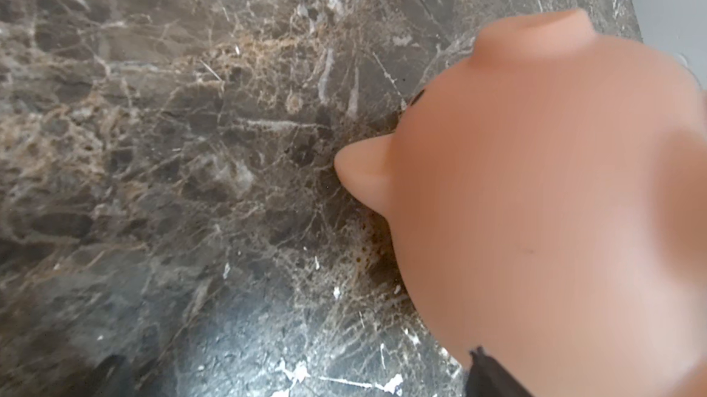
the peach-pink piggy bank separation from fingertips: 7.8 cm
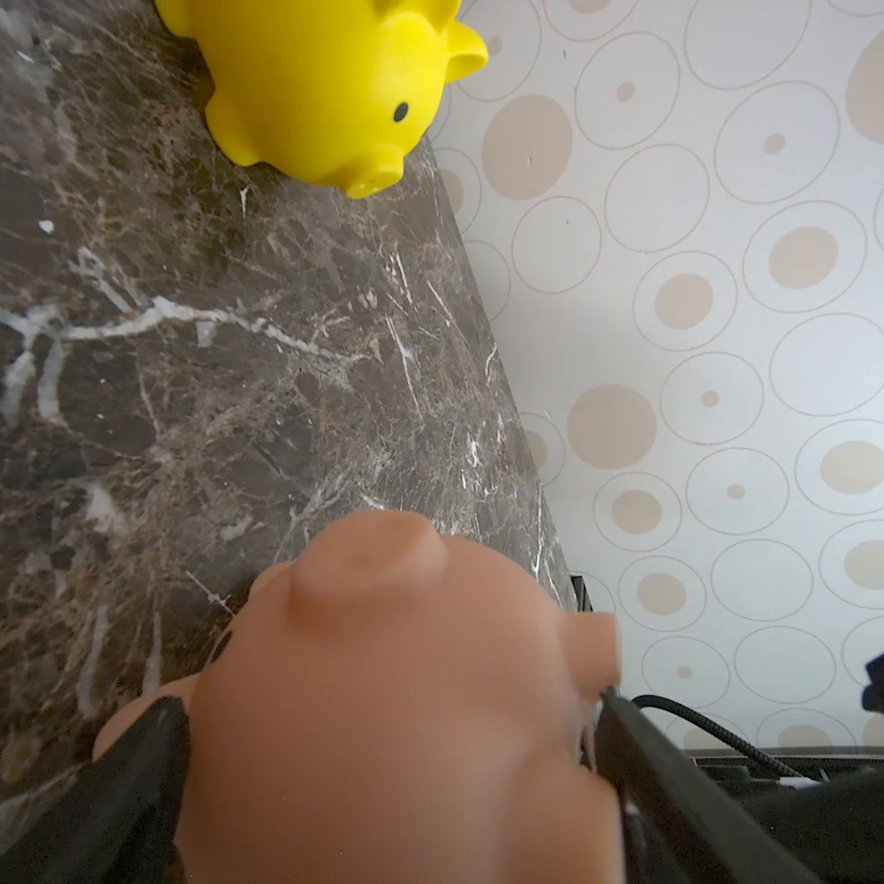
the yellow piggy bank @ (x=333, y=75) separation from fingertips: 20.4 cm
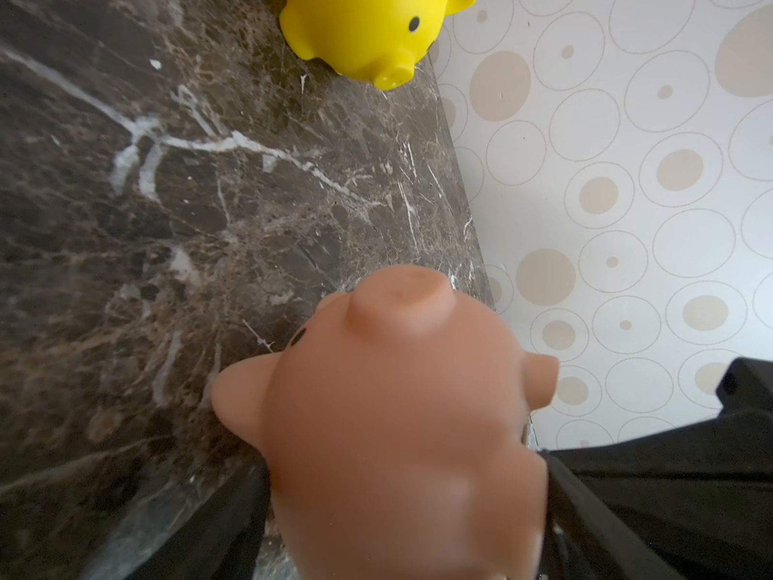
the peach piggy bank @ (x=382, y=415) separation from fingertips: 2.3 cm
